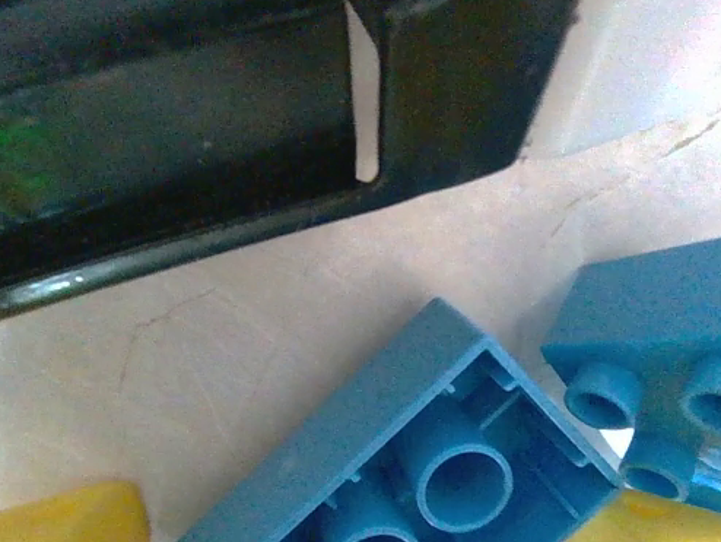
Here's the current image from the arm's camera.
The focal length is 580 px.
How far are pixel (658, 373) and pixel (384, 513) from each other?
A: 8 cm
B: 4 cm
B: 4 cm
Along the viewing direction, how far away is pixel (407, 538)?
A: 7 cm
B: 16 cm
A: 7 cm
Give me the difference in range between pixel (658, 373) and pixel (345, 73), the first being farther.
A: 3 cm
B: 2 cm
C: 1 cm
A: 3 cm
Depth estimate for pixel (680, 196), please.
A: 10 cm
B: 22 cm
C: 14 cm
A: 10 cm
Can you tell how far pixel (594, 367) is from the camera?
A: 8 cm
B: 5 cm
A: 8 cm
